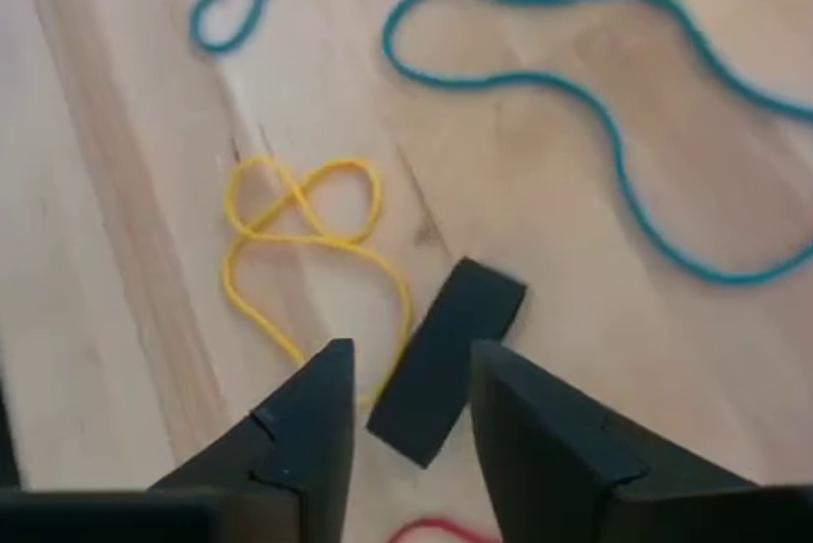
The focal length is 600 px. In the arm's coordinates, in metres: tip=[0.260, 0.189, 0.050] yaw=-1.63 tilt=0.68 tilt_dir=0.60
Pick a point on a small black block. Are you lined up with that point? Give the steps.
Small black block: at (444, 359)
Going straight down, the gripper lands at: (503, 368)
Offset right in the picture: about -0.011 m
Offset up in the picture: about 0.002 m
Picture right, in the arm's axes = (cos(yaw), sin(yaw)) = (cos(-1.63), sin(-1.63)) = (-0.059, -0.998)
Picture up, in the arm's axes = (-sin(yaw), cos(yaw)) = (0.998, -0.059)
Move = offset right * picture right + offset up * picture up = -0.011 * (-0.059, -0.998) + 0.002 * (0.998, -0.059) = (0.003, 0.011) m
New position = tip + move = (0.260, 0.189) + (0.003, 0.011) = (0.263, 0.200) m
Distance to move = sqrt(0.003^2 + 0.011^2) = 0.011 m
Lined up (within 0.02 m)? 0.011 < 0.02, so yes
